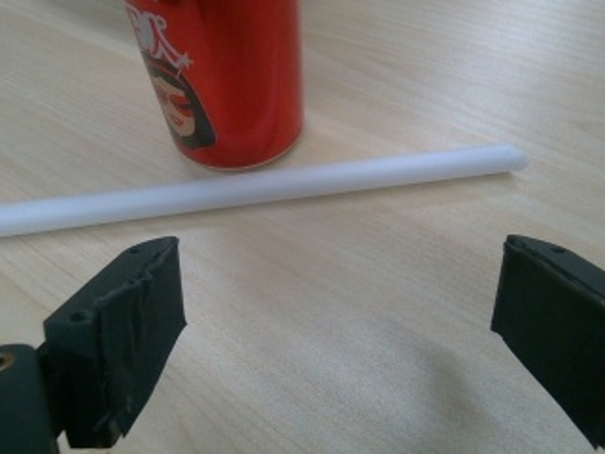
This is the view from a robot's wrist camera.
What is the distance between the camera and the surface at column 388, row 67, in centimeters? 20.7 cm
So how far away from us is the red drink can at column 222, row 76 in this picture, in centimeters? 13.1 cm
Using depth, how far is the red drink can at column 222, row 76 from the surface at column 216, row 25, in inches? 0.6 in
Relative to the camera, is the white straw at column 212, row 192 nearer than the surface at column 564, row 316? no
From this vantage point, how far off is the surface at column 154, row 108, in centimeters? 19.2 cm
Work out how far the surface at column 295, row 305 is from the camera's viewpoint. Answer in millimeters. 133 mm
